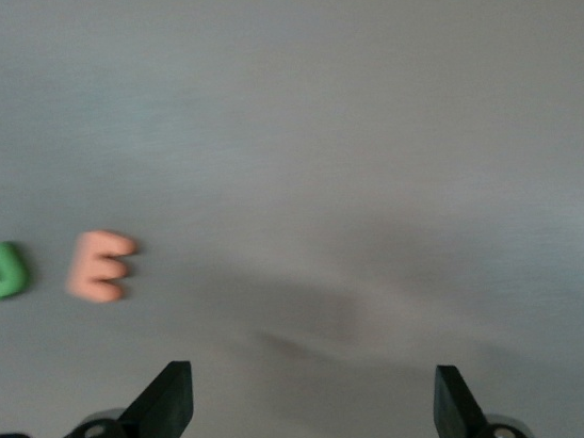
From the wrist camera view, how far is the green zigzag letter from the fingertips, in metres?
=> 0.157
